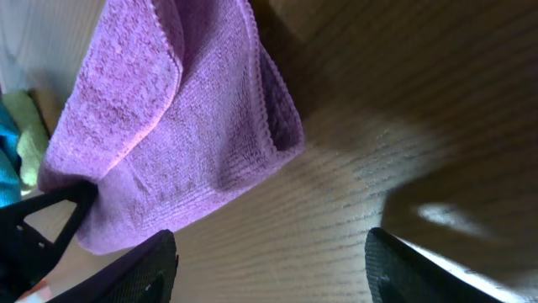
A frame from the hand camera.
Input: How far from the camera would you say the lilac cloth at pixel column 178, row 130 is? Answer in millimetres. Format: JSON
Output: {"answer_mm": 154}
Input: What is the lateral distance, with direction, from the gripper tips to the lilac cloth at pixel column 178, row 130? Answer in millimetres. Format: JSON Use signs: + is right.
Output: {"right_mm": -50}
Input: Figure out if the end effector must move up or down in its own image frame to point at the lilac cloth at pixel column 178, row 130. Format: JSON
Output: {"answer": "up"}
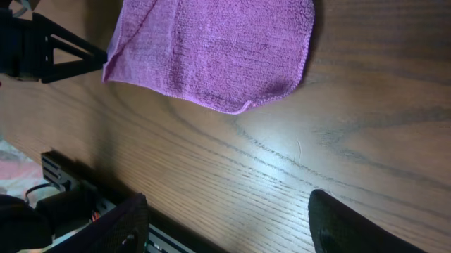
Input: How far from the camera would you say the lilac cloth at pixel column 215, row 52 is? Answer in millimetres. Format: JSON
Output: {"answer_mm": 225}
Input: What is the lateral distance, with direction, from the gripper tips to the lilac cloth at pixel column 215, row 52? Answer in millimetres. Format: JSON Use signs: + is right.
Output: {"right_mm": -9}
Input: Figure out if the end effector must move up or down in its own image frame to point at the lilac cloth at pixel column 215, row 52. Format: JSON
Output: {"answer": "up"}
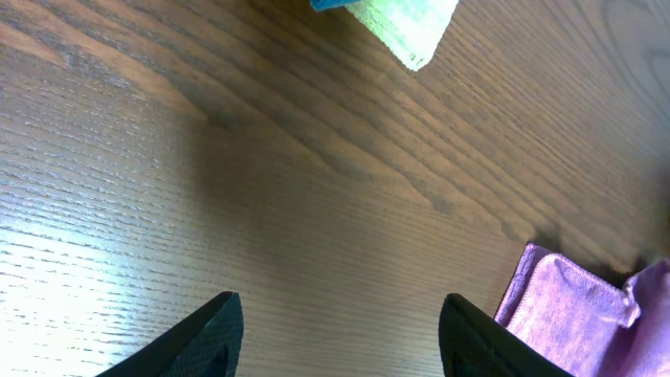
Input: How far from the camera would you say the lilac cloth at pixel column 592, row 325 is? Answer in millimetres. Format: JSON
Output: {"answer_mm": 364}
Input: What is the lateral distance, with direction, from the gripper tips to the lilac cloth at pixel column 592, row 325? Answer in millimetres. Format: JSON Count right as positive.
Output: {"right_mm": 276}
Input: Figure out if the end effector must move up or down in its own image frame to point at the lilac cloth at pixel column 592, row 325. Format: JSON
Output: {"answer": "down"}
